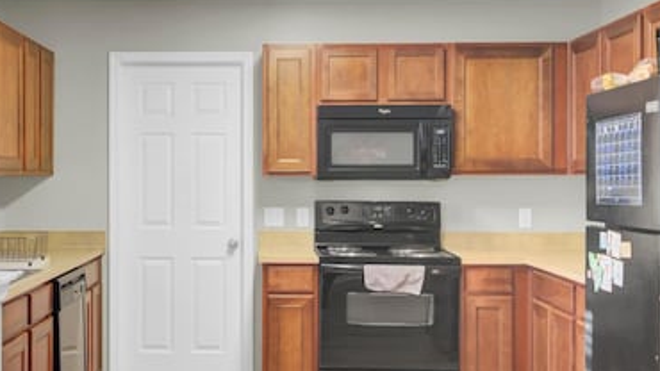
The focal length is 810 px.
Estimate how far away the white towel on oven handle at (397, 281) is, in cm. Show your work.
Endpoints: (363, 278), (424, 280)
Actual size ≈ 32.7 cm
Apparent size = √((424 − 363)² + (280 − 278)²) = 61 px
Depth = focal length × actual size / apparent size = 810 × 32.7 / 61 = 434.2 cm
